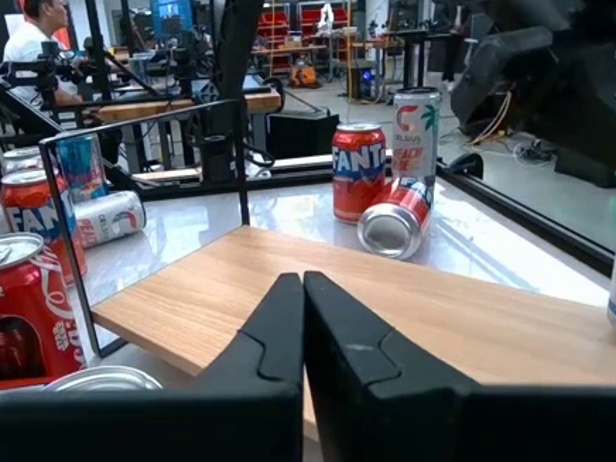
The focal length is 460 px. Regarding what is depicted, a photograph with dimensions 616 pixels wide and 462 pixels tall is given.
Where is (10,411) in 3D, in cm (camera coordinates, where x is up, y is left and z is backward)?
(-1.4, 2.3, -3.3)

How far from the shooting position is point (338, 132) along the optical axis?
1.935 ft

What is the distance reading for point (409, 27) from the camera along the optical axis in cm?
396.7

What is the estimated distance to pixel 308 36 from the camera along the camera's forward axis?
399.0 cm

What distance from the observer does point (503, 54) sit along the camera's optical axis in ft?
0.787

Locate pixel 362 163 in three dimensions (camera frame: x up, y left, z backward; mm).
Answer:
(84, -66, -577)

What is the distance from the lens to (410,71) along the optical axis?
3.839 metres

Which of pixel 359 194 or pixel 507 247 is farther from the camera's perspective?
pixel 359 194

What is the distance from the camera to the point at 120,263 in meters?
0.537

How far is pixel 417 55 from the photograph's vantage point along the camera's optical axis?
3942 millimetres

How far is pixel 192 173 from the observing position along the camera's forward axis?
836 millimetres

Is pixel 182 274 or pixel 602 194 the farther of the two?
pixel 602 194

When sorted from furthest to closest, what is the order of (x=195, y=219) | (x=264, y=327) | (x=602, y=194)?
(x=602, y=194) > (x=195, y=219) > (x=264, y=327)

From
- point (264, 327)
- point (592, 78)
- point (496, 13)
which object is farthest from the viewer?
point (496, 13)

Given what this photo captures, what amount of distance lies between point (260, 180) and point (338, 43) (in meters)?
3.626

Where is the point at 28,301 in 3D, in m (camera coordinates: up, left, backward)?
(-0.044, 0.172, -0.266)

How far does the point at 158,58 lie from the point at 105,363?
192.3 centimetres

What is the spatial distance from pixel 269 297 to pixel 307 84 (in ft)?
13.763

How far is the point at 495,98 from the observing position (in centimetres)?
27.9

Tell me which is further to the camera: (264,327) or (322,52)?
(322,52)

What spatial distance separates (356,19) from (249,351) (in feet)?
14.296

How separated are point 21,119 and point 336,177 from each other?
48.7cm

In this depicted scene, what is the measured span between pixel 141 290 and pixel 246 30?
0.388m
